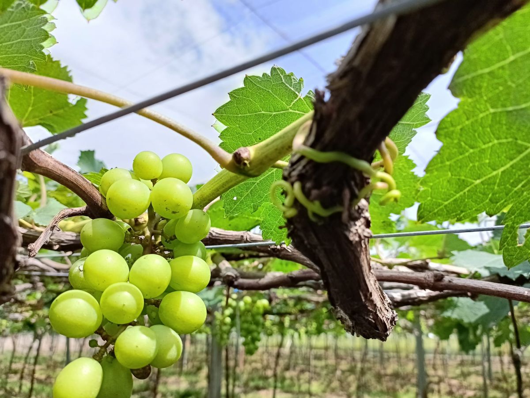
What's the distance to the green grape located at (75, 314) from the camera position, in inches? Leave out the unit.
Answer:
9.7
Quick check: how far is the grape bunch located at (246, 320) from the green grape located at (75, 314), in inches? Leave out the unit.
Answer:
38.8
Along the viewing direction, how far away is the grape leaf located at (256, 127), in inches? Leave out the unit.
Answer:
12.5
What's the camera depth reading for the brown vine branch located at (53, 227), in inches? Leave out the unit.
Answer:
10.9
Distance from the brown vine branch located at (53, 227) to the grape leaf located at (256, 127), in inches? Leave out the unit.
Answer:
4.5
